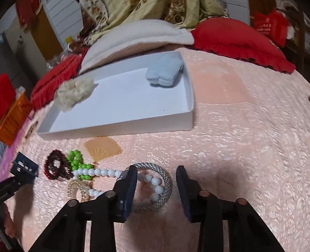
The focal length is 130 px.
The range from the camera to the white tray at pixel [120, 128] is 166 mm.
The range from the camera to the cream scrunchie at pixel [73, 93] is 260 mm.
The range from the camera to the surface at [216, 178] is 115 mm.
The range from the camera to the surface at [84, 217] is 58 mm.
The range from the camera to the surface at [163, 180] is 129 mm.
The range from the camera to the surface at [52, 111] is 264 mm.
